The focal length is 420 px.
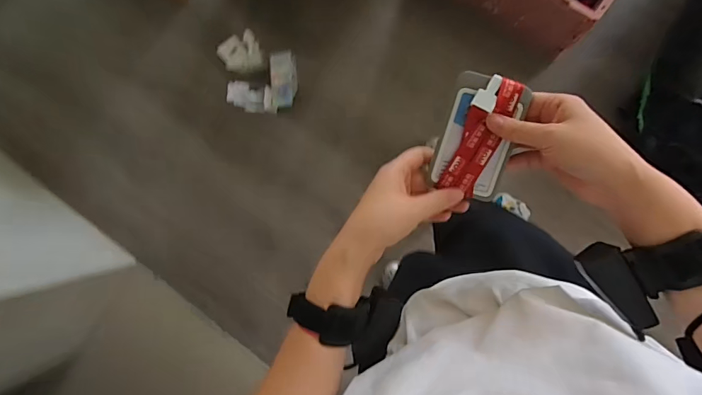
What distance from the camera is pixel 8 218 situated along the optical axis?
1.141 m

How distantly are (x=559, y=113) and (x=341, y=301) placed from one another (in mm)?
248

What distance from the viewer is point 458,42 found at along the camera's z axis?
4.292 ft

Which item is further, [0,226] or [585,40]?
[585,40]

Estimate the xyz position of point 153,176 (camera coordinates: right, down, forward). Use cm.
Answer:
(-69.1, -7.3, 145.6)

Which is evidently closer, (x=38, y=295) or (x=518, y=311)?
(x=518, y=311)

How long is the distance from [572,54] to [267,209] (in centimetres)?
115.3

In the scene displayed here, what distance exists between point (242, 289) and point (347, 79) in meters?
0.796

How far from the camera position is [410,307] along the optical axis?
43.5 centimetres

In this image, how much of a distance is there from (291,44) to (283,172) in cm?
40.9

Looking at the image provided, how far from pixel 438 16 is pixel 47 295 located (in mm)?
1556

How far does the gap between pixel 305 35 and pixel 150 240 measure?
86.6 centimetres

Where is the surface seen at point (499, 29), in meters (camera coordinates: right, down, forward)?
(0.443, -0.502, 1.245)

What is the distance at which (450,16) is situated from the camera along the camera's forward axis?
50.67 inches

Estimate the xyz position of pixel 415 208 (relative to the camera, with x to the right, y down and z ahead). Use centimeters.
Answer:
(5.8, 1.0, 38.1)

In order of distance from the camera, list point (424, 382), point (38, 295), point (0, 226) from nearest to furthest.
point (424, 382)
point (0, 226)
point (38, 295)

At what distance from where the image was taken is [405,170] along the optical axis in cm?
39.5

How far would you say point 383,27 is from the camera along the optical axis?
1322 mm

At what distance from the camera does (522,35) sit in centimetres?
121.1

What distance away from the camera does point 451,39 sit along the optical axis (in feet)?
4.307

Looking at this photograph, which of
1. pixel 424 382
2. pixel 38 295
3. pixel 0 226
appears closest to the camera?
pixel 424 382

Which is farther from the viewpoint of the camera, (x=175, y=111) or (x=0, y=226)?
(x=175, y=111)

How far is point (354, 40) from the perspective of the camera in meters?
1.340
